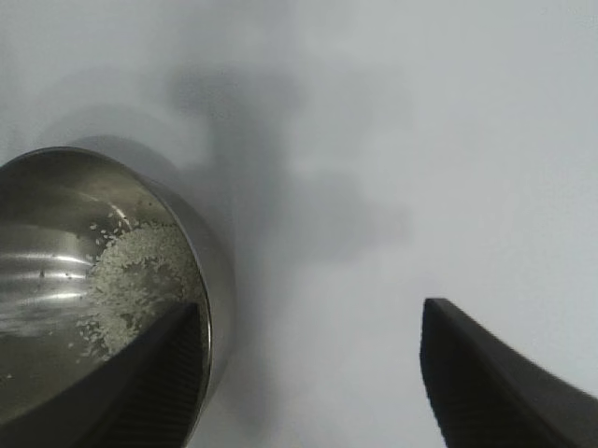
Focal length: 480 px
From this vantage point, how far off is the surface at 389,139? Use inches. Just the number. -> 11.6
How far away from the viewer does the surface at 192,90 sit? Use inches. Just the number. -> 13.3
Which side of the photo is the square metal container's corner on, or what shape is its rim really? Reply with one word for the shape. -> Round
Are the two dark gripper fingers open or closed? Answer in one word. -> Open
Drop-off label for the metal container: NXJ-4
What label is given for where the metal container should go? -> The metal container should go to NXJ-4.
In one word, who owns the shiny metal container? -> Unknown
